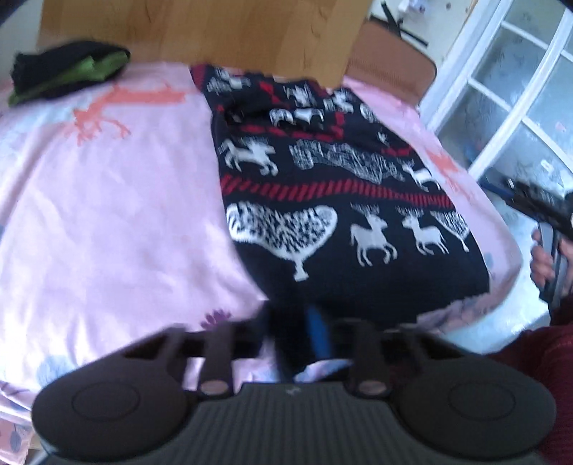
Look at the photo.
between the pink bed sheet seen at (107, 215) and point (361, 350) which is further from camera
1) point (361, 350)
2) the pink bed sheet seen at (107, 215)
2) the pink bed sheet seen at (107, 215)
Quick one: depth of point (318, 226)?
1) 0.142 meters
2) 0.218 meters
2) 0.218 meters
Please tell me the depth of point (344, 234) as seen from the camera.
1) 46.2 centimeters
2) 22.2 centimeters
2) 22.2 centimeters
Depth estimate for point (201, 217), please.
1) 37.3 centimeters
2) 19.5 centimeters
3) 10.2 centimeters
2) 19.5 centimeters
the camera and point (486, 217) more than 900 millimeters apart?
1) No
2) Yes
1) No
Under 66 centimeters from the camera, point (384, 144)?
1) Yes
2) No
1) Yes
